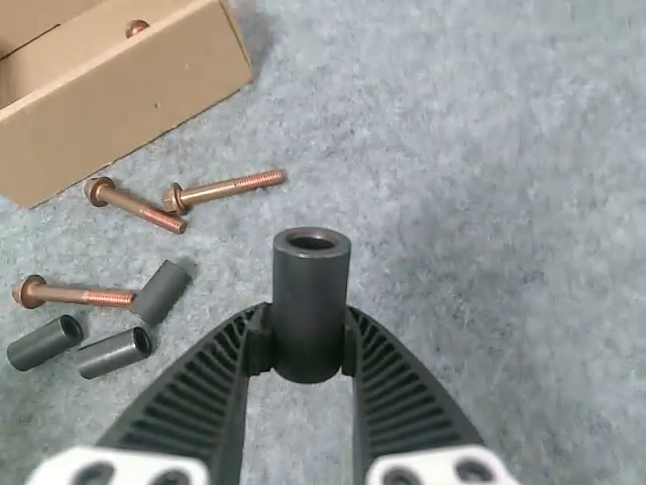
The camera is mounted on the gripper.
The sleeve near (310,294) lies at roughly 4.5 in from the camera.
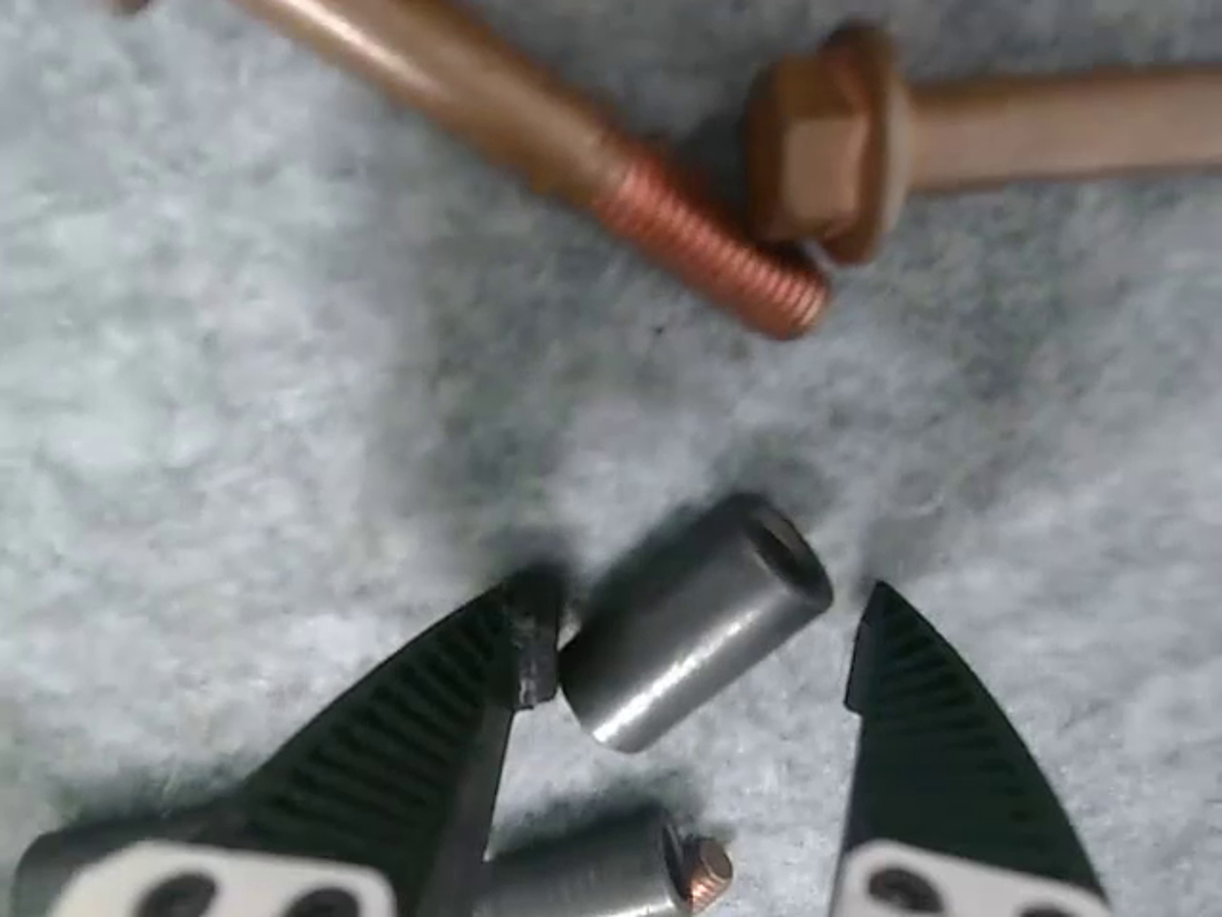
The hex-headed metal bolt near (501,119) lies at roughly 3.0 in from the camera.
